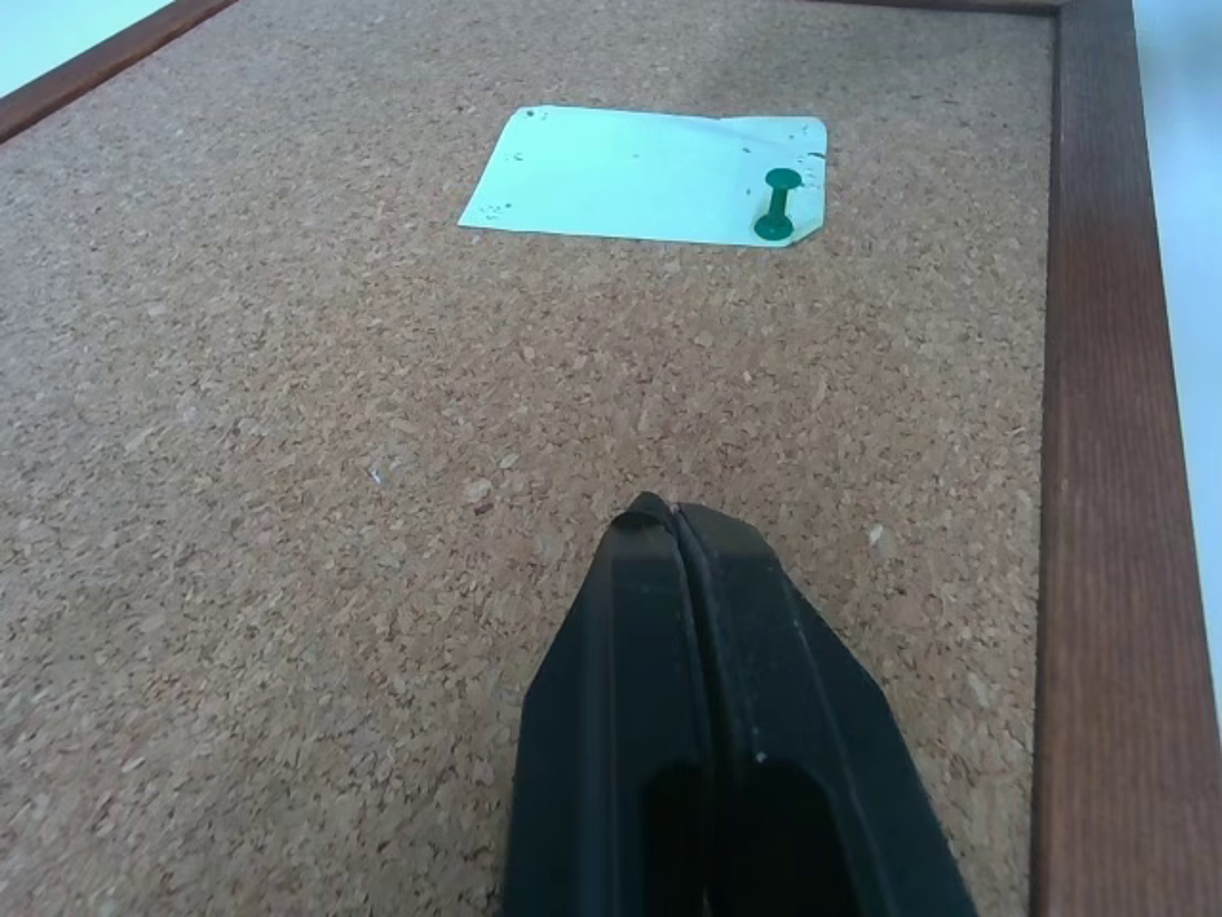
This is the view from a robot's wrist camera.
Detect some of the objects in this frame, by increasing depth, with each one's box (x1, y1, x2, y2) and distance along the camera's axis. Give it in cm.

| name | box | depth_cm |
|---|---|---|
| green push pin | [754, 168, 802, 241] | 15.6 |
| light green paper | [460, 105, 827, 246] | 17.5 |

